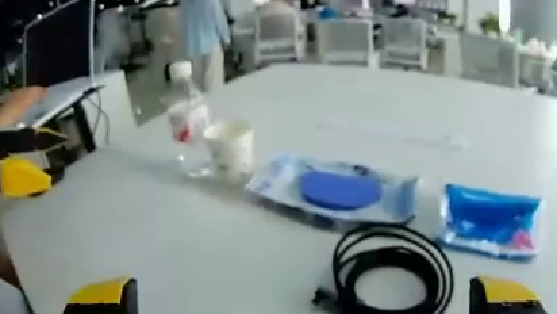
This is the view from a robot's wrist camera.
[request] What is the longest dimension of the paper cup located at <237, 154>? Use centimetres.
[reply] My estimate is 8.9 cm.
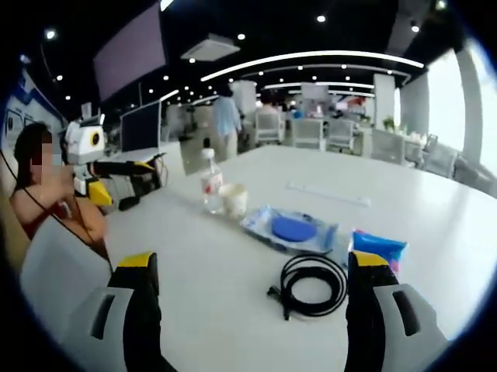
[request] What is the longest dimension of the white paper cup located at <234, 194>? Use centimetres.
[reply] My estimate is 8.7 cm.
